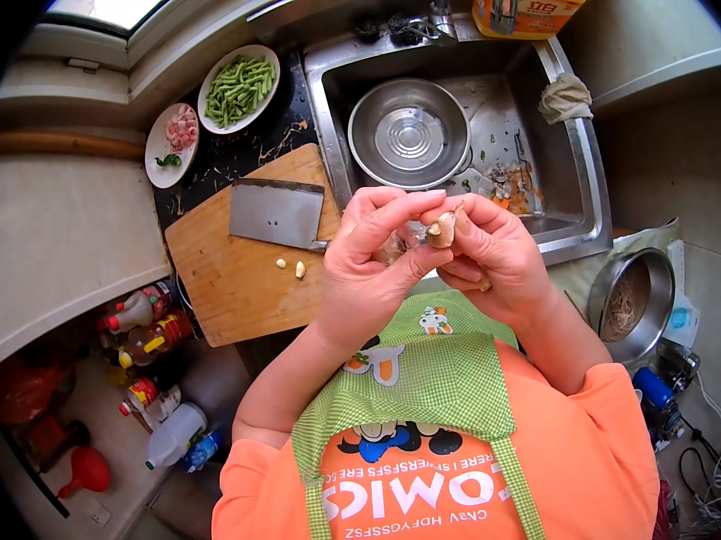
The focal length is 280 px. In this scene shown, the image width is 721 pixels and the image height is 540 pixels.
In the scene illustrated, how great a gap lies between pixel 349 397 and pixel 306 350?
0.177 feet

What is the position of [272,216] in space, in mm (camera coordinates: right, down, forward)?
(-159, -97, 478)

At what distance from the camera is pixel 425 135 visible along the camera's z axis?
2.072 feet

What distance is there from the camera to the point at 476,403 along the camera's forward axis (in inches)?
7.78

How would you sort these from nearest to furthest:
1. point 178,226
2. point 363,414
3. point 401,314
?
point 363,414 → point 401,314 → point 178,226

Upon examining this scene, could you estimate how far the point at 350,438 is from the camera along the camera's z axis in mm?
199

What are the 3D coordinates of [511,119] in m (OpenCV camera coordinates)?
(0.390, -0.403, 0.575)

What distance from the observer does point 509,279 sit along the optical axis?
0.169 metres

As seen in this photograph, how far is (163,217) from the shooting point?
1.822 ft

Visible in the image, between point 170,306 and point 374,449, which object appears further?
point 170,306

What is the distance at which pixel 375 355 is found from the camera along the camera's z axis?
0.923 ft

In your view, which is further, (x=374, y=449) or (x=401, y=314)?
(x=401, y=314)

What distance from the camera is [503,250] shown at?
166mm

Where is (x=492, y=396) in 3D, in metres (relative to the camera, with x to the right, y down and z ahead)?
(0.112, 0.107, 0.200)

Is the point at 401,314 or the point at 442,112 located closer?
the point at 401,314

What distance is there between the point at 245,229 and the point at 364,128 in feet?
1.172

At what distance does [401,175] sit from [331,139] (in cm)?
21.6

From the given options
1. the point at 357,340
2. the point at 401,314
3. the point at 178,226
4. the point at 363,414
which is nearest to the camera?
the point at 363,414

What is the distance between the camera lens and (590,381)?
0.652 ft

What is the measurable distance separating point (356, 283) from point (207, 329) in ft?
1.846

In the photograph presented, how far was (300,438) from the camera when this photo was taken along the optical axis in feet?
0.714

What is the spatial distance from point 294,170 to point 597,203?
0.603m

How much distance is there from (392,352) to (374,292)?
0.392ft
